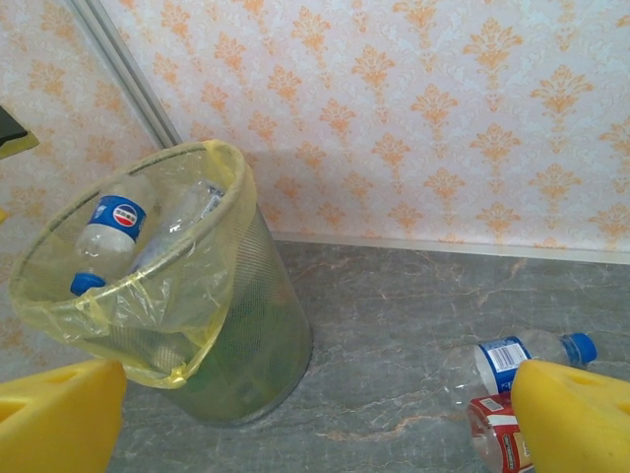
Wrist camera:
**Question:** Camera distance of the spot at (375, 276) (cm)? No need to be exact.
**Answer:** I'd estimate 61 cm.

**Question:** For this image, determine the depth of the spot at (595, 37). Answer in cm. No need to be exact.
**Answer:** It's roughly 39 cm from the lens.

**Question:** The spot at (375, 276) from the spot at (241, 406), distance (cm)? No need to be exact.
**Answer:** It's about 27 cm.

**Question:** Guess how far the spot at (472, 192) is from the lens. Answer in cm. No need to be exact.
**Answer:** Estimated at 56 cm.

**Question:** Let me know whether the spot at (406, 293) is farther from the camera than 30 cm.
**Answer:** yes

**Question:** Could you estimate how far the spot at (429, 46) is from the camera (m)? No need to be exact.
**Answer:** 0.45 m or so.

